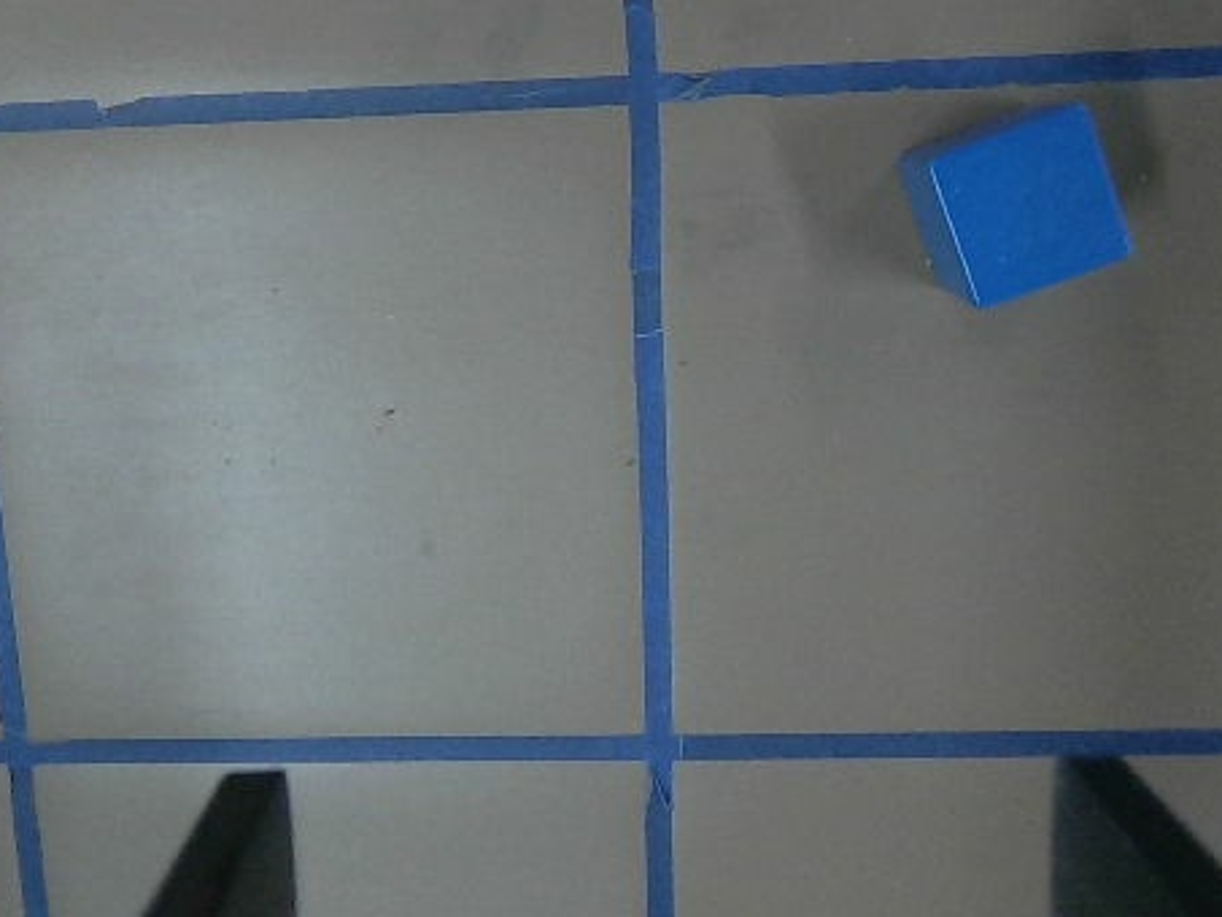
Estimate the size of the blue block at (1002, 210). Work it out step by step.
Real size: about 5.7 cm
Edge pixels: (924, 236), (1108, 175)
Apparent size = sqrt((1108 - 924)^2 + (236 - 175)^2) = 194 px
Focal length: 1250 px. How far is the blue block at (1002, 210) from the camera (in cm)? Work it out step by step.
Depth = focal length * real size / apparent size = 1250 * 5.7 / 194 = 36.7 cm
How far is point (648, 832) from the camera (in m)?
0.470
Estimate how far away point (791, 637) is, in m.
0.453
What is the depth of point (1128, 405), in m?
0.432
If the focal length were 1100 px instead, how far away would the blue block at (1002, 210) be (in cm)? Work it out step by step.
Depth = focal length * real size / apparent size = 1100 * 5.7 / 194 = 32.3 cm
